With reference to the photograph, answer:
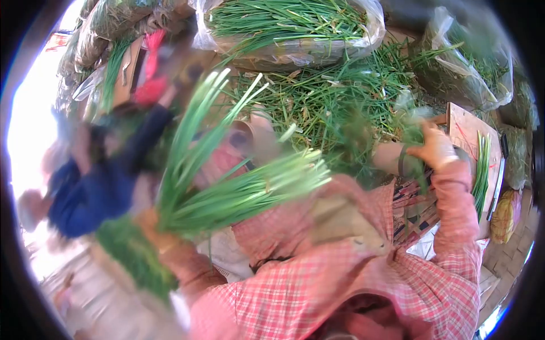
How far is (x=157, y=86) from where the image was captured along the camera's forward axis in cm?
59.0

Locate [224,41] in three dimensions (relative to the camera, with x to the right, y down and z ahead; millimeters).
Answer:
(-168, -403, 414)

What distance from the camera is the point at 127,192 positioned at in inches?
21.78

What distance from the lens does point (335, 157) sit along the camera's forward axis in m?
0.614

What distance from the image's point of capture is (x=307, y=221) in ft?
1.079

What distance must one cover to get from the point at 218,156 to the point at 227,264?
2.651ft

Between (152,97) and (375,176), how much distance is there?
1.045 m

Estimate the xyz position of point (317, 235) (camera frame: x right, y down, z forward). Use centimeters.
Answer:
(6.9, 11.5, 28.6)

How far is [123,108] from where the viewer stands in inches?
20.71

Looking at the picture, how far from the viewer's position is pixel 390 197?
35.6 cm

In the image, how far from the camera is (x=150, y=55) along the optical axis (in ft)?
1.793

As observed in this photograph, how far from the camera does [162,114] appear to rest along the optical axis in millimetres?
628

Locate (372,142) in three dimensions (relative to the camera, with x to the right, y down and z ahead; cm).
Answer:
(31.7, -9.4, 52.7)

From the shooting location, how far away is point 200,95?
294mm
